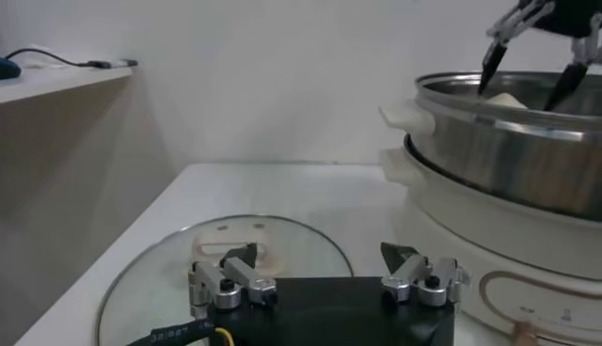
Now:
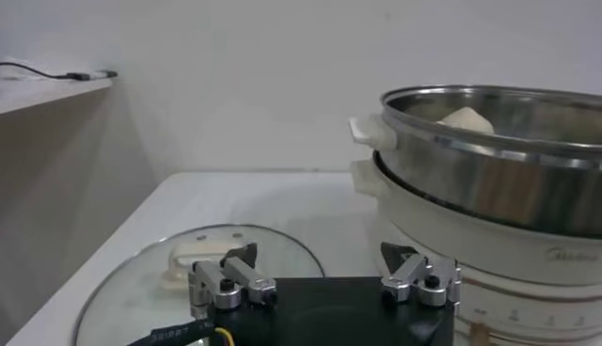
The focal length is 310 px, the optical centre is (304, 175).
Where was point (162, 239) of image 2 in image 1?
[183, 228]
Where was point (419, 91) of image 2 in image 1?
[456, 77]
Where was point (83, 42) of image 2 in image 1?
[104, 31]
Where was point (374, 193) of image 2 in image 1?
[407, 181]
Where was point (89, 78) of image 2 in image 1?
[110, 66]
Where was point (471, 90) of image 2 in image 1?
[510, 77]
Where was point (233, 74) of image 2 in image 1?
[254, 62]
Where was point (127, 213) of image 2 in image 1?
[146, 204]
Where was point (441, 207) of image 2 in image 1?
[484, 194]
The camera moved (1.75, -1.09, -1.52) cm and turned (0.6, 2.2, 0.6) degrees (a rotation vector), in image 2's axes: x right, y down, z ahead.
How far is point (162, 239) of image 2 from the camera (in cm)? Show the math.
Same point in image 1: (183, 228)
Lens distortion: small
Without the rotation = (183, 228) rotated by (-0.6, -2.2, -0.6) degrees = (169, 234)
Parallax in x = 169 - 162 = 7 px, too small to triangulate
Depth ≈ 47.0 cm
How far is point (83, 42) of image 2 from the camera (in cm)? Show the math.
Same point in image 1: (104, 31)
Lens distortion: small
Without the rotation = (104, 31) rotated by (-0.6, -2.2, -0.6) degrees = (86, 33)
Parallax in y = 33 - 42 = -9 px, too small to triangulate
Depth ≈ 60.1 cm
